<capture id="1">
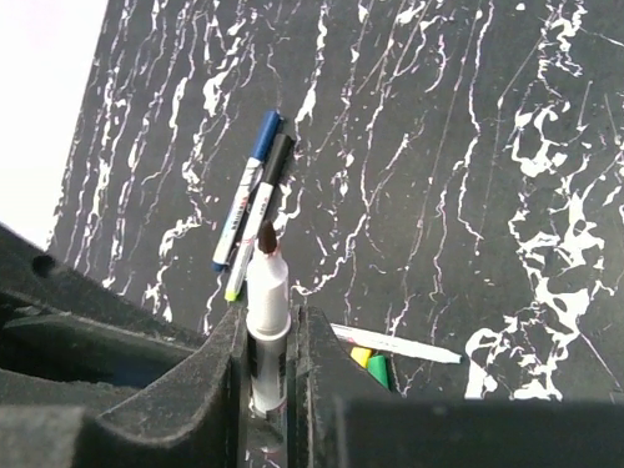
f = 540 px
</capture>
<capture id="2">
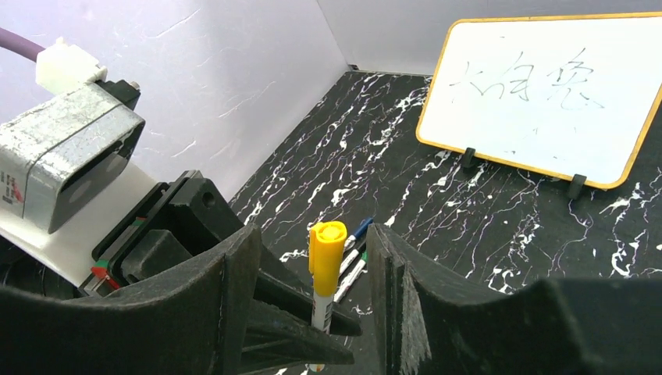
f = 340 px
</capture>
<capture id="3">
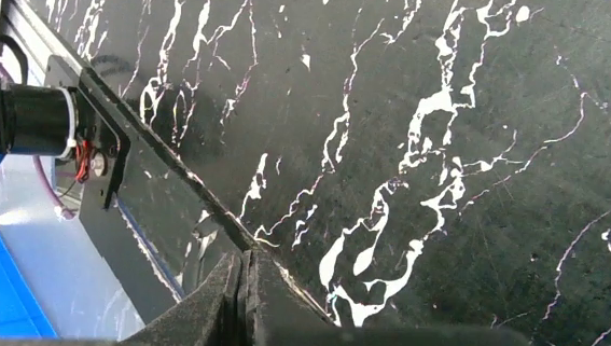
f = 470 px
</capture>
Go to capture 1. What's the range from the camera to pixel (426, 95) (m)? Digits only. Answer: 0.369
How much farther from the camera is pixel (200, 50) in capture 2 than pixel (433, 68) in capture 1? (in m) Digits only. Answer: 0.299
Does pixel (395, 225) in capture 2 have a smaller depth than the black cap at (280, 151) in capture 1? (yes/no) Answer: no
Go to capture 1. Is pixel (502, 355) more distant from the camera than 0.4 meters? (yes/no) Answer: no
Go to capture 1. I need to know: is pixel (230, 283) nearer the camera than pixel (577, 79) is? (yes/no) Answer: no
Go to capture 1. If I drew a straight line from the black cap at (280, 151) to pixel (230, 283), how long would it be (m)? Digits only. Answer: 0.116
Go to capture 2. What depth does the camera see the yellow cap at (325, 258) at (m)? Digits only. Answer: 0.133
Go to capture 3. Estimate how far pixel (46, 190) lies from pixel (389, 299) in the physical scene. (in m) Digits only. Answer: 0.433
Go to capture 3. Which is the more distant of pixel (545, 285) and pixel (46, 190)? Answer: pixel (46, 190)
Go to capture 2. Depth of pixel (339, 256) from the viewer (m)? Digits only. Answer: 0.134
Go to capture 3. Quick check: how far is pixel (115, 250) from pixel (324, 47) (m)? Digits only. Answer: 0.256
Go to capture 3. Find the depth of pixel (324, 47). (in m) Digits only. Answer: 0.223
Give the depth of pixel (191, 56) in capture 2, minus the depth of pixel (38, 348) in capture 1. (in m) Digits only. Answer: 0.494
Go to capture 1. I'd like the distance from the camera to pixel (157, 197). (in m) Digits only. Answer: 0.541
